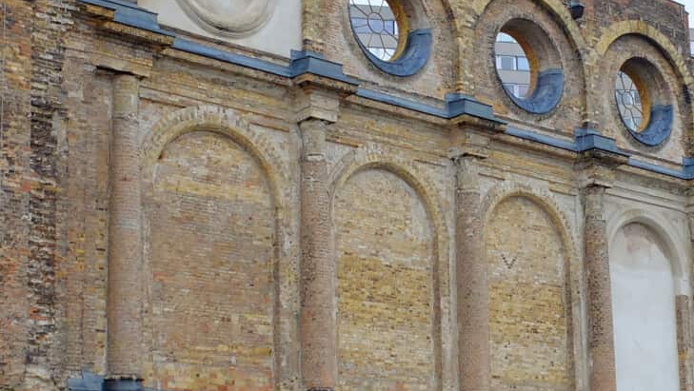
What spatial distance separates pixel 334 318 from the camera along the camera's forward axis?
75.1ft

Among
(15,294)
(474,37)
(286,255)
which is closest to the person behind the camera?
(15,294)

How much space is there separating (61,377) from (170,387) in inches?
82.8

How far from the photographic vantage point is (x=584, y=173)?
28205 millimetres

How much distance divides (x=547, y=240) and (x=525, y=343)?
7.78 feet

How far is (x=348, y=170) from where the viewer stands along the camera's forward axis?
24.1 m

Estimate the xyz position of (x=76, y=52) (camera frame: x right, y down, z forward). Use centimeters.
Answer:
(-404, -214, 2072)

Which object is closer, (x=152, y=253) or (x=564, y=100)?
(x=152, y=253)

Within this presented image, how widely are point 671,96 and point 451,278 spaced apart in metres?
9.15

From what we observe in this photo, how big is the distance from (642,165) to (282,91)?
10.0 m

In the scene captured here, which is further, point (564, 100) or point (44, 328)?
point (564, 100)

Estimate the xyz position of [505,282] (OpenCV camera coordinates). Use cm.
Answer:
(313, 170, 2643)

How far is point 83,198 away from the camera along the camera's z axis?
20417 millimetres

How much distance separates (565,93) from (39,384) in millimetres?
13993

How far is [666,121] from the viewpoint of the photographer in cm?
3106

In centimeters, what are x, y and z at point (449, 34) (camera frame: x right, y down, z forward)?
(202, -316, 2658)

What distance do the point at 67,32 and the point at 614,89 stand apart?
545 inches

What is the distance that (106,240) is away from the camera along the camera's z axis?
811 inches

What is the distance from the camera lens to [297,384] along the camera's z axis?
22.3m

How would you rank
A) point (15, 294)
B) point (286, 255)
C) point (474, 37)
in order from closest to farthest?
point (15, 294)
point (286, 255)
point (474, 37)

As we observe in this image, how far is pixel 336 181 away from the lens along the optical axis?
23833 mm

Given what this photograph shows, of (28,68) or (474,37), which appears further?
(474,37)

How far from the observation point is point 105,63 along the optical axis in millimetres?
20982
